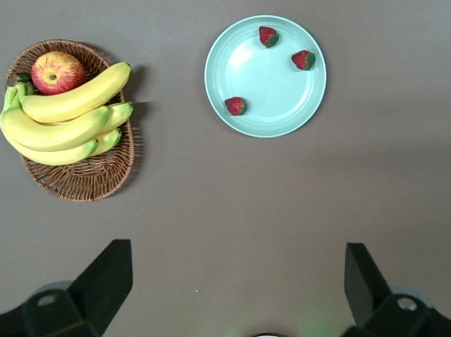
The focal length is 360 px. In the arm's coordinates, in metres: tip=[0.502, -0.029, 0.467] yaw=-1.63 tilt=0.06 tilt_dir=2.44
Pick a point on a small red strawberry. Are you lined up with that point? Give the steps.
Small red strawberry: pixel (236, 106)
Spot straight below the gripper: (265, 127)
Error right in the image ≈ -0.046 m
Error up in the image ≈ 0.037 m
Image right, in the arm's axes = (cos(yaw), sin(yaw)) = (cos(-1.63), sin(-1.63)) = (-0.059, -0.998)
Image up, in the arm's axes = (-sin(yaw), cos(yaw)) = (0.998, -0.059)
Move = error right × image right + error up × image up = -0.046 × (-0.059, -0.998) + 0.037 × (0.998, -0.059) = (0.040, 0.044) m
New position = tip + move = (0.502, -0.029) + (0.040, 0.044) = (0.542, 0.015) m
Length of the move = √(0.040² + 0.044²) = 0.059 m
Lined up (within 0.02 m)? 0.059 ≥ 0.02, so no
